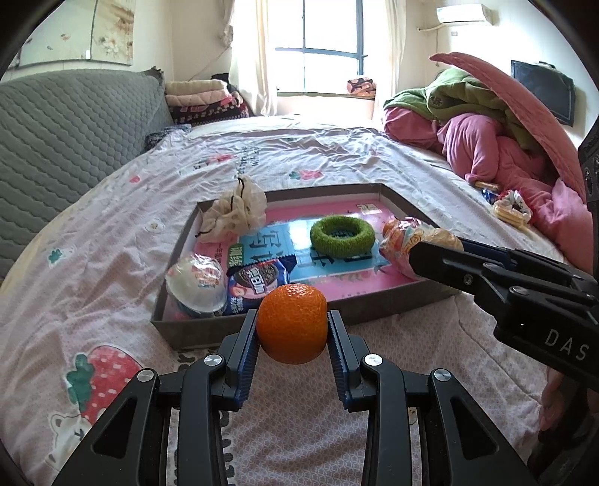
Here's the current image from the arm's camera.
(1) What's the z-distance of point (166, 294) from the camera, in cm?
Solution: Approximately 18.4 cm
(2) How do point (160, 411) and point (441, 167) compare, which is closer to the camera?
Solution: Point (160, 411)
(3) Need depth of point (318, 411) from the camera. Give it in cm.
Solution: Approximately 13.1 cm
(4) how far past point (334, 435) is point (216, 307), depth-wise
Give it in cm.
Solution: Approximately 4.7 cm
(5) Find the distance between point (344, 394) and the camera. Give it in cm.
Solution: Approximately 6.9 cm
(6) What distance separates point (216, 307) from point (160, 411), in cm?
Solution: Approximately 11.0 cm
